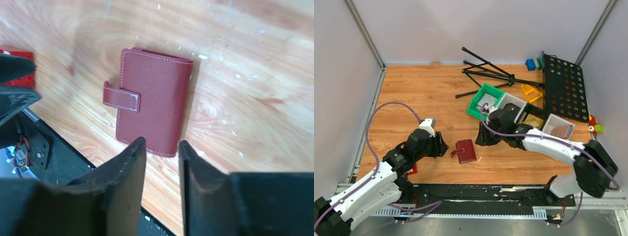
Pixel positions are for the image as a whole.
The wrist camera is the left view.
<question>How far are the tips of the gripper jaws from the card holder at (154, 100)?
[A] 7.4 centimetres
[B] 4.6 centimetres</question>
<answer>[A]</answer>
